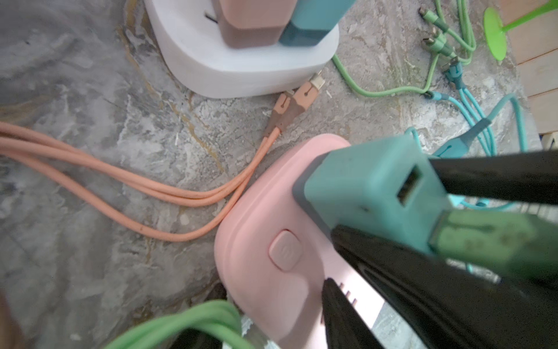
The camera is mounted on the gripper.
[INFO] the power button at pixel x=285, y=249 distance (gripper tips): 2.2 centimetres
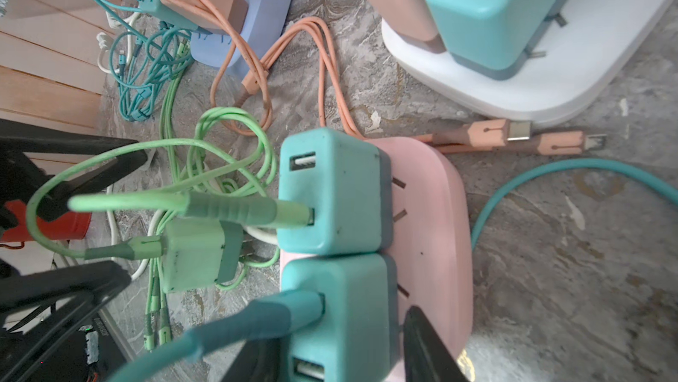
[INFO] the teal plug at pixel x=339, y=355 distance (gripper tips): 1.6 centimetres
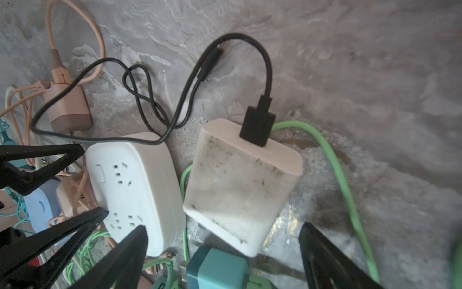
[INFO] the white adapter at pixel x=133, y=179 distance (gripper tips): 7.6 centimetres
